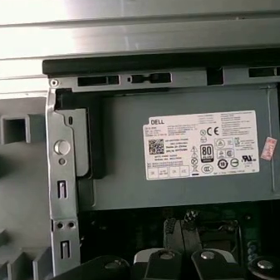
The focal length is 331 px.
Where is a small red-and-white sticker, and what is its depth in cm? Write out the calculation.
Position in the image: (269, 147)
Endpoints: (265, 160), (272, 138)
Apparent size = sqrt((272 - 265)**2 + (160 - 138)**2) = 23 px
Real size ~ 1.5 cm
Distance from the camera = focal length * real size / apparent size = 331 * 1.5 / 23 = 21.6 cm
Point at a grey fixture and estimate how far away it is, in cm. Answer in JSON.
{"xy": [21, 216], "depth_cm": 36.8}
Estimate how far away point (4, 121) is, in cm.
33.4
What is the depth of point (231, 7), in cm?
38.5
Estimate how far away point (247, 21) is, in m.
0.38
